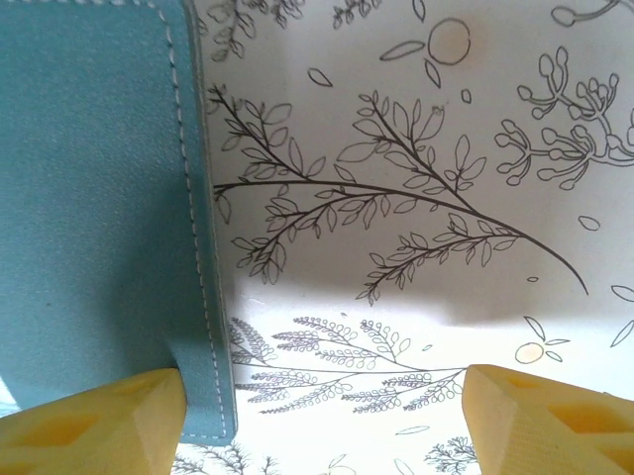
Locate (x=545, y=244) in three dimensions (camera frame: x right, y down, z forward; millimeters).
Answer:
(59, 2, 100)

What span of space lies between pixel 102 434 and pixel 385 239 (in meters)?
0.070

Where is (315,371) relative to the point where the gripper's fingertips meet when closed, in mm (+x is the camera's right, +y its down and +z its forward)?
(-2, 3, 18)

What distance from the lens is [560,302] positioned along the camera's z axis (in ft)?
0.352

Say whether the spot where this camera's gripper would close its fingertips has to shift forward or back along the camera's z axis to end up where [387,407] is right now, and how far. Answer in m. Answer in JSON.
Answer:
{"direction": "forward", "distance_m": 0.026}

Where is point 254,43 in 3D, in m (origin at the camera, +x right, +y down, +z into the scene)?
(-0.013, -0.039, 0.078)

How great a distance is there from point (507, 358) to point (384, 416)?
0.041m

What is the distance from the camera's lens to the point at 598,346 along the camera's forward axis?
11.5 centimetres

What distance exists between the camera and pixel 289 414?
0.386 feet

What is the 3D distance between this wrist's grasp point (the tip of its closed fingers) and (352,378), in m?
0.023

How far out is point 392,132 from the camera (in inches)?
3.40

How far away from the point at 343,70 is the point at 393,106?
0.013 meters

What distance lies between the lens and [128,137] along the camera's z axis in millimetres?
74

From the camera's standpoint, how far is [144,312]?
0.091 meters

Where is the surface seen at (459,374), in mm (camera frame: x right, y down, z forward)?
(42, 41, 115)

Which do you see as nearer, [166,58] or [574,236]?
[166,58]

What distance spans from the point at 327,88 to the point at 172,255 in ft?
0.161

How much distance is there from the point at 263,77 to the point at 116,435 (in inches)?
2.84

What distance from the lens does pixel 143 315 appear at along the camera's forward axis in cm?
9.2

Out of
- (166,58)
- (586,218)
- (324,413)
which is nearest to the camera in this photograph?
(166,58)

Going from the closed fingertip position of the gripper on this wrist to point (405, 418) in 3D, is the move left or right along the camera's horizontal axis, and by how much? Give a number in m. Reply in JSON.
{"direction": "right", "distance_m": 0.026}

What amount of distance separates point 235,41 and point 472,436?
10.2 cm

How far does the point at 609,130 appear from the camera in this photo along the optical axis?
89mm

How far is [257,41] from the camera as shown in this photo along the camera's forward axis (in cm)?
7.8

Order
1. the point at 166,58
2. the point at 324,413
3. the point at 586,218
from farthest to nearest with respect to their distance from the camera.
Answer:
the point at 324,413 > the point at 586,218 > the point at 166,58

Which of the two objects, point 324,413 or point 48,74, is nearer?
point 48,74

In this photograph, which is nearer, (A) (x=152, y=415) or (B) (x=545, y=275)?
(A) (x=152, y=415)
